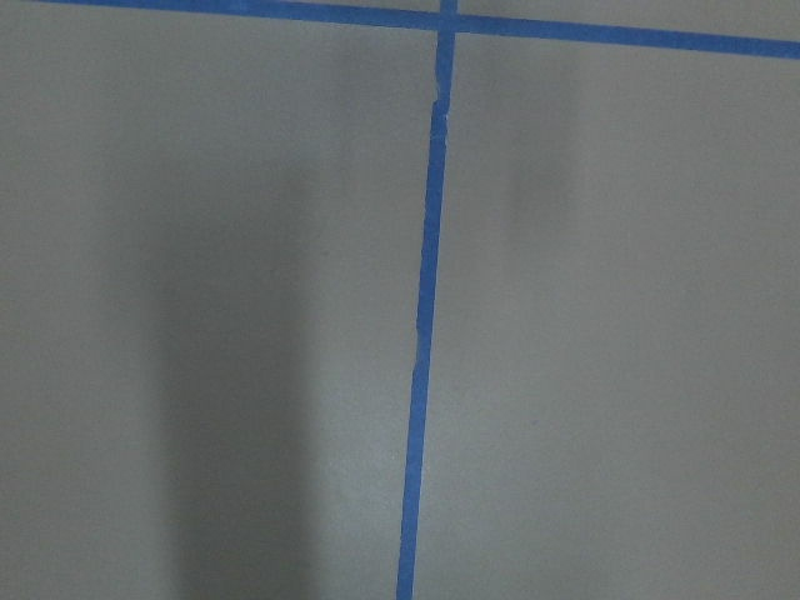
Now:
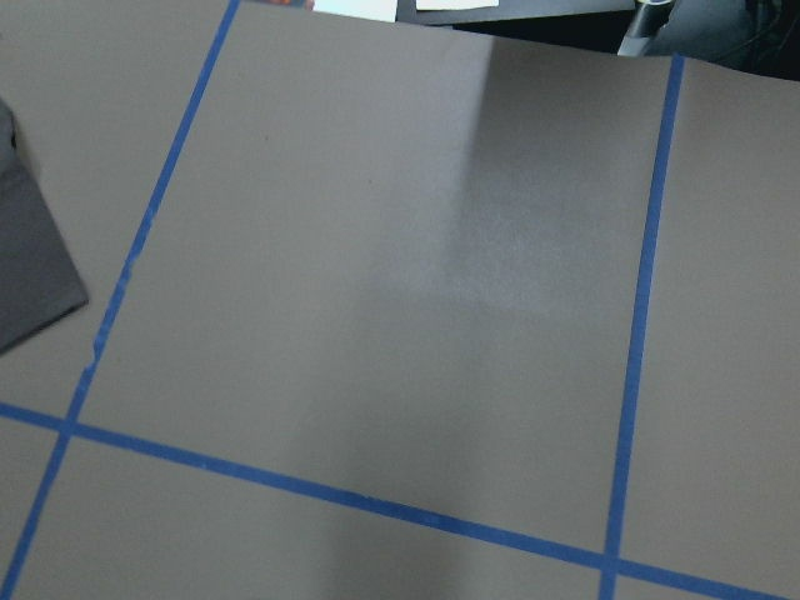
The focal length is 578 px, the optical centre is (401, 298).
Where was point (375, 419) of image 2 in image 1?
out of view
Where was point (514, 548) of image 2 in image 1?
[337, 22]
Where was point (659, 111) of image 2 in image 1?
out of view
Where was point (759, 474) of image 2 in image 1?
out of view
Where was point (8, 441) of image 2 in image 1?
out of view
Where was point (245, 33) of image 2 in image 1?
out of view
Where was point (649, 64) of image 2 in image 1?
out of view
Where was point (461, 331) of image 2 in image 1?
out of view
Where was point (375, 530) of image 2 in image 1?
[173, 29]
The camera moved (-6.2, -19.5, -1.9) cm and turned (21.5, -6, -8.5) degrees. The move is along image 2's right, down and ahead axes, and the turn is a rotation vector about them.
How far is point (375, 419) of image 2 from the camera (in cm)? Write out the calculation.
In image 1: out of view, so can't triangulate
Depth ≈ 42.2 cm
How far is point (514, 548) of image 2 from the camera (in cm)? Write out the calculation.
In image 1: (337, 22)
Lens distortion: small
With the camera's turn undone = (337, 22) rotated by (-21.5, 6, 8.5) degrees = (424, 256)
Shift in y = 256 - 548 = -292 px
Pixels from centre = 256 - 298 = -42 px
Depth = (focal length × move down - pixels from centre × move ahead) / shift = (578 × (-19.5) - (-42) × (-1.9)) / (-292) = (-11271 - 79.8) / (-292) = -11350.8 / (-292) = 38.9 cm
